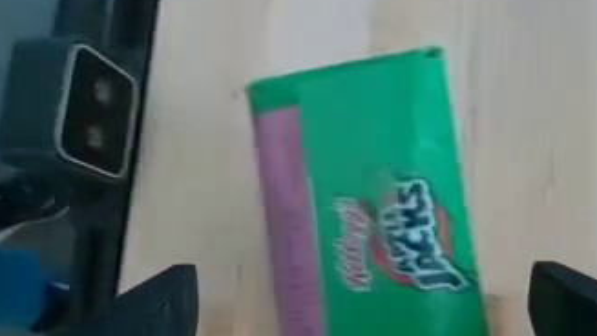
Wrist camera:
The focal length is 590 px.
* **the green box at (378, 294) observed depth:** 0.102 m
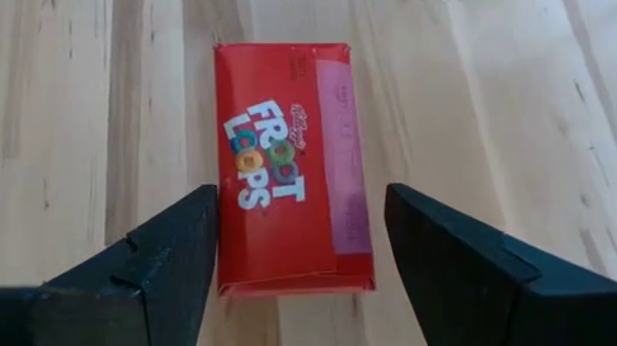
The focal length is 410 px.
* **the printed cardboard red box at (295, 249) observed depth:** 0.101 m
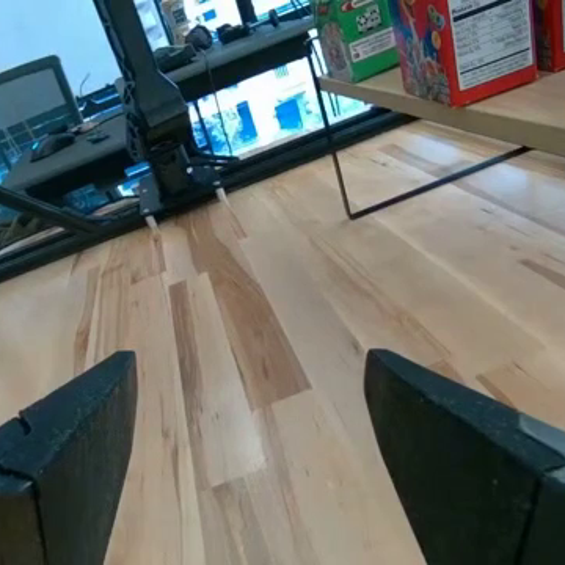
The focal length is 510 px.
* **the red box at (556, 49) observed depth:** 0.249 m
